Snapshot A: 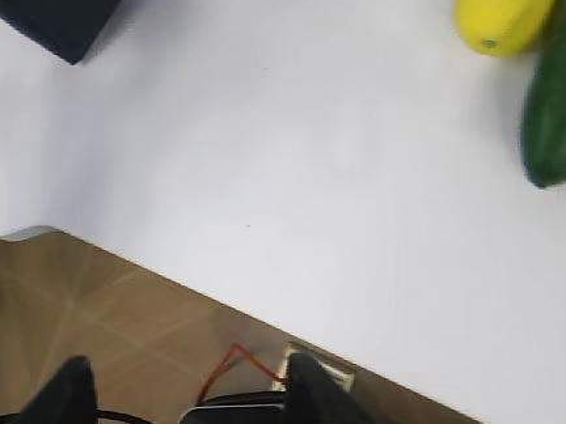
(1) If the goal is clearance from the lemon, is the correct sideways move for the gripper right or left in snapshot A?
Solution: left
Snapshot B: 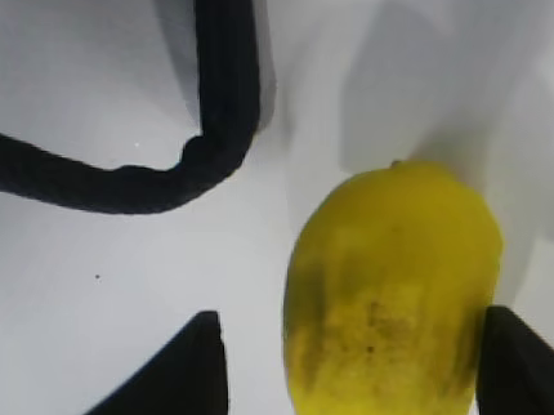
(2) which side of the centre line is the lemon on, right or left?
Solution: right
